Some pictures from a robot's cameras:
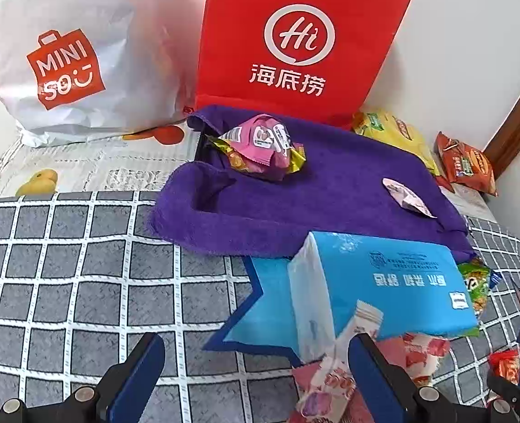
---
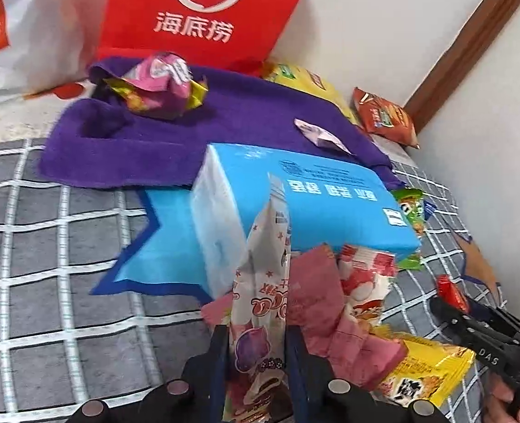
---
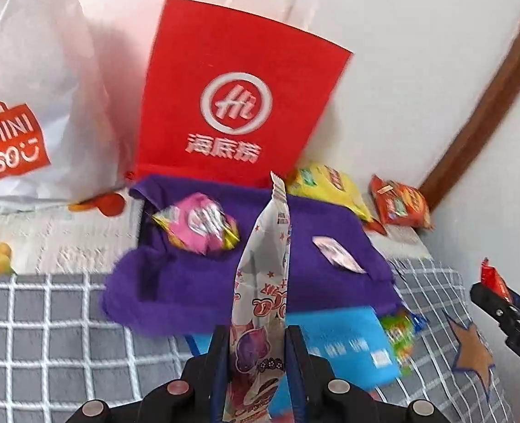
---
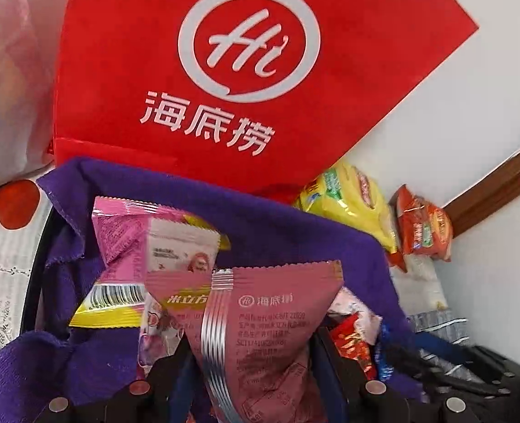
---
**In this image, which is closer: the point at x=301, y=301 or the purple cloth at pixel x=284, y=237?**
point at x=301, y=301

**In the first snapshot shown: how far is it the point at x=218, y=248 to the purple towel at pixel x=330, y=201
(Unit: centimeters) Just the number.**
15.2

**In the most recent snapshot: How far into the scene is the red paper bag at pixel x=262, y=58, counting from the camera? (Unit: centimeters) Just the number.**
15.6

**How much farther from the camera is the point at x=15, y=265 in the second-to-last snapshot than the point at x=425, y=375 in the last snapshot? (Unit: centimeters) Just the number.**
7.5

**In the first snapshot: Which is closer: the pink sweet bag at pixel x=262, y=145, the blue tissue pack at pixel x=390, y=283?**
blue tissue pack

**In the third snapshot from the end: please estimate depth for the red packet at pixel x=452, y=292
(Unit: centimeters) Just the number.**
24.0

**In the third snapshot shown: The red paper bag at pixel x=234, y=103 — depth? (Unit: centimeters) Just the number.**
33.1

